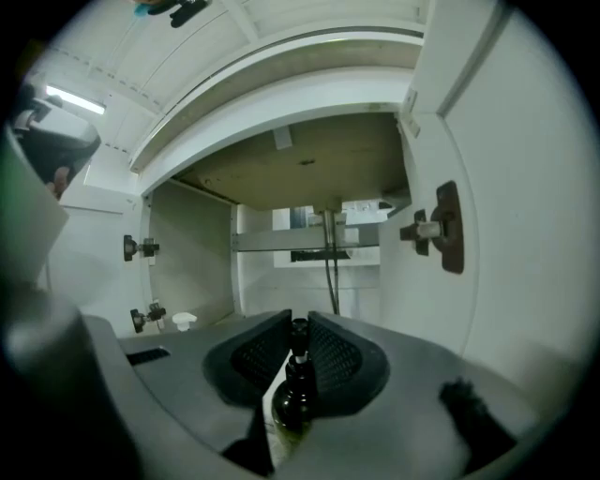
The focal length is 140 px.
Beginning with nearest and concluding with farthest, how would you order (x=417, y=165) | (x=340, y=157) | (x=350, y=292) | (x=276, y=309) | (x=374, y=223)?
1. (x=417, y=165)
2. (x=340, y=157)
3. (x=374, y=223)
4. (x=350, y=292)
5. (x=276, y=309)

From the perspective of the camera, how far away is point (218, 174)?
9.21 inches

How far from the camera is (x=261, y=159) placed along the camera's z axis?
20.6 centimetres

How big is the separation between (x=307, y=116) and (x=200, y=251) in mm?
528

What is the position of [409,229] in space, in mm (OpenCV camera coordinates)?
(116, -14, 128)

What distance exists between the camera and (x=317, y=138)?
0.172m

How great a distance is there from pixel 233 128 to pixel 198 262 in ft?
1.529

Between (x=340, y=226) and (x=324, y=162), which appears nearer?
(x=324, y=162)

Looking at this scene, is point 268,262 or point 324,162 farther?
point 268,262

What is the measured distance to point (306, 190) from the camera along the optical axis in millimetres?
313

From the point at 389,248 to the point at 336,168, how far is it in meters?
0.181

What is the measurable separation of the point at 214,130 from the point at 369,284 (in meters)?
0.639

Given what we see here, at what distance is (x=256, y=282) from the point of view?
64.5 cm

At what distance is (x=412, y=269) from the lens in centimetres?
14.9

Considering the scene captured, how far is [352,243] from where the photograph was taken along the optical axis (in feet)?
1.623

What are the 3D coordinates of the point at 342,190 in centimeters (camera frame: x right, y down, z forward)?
(9.8, -12.0, 31.1)

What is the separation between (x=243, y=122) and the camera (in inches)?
5.48
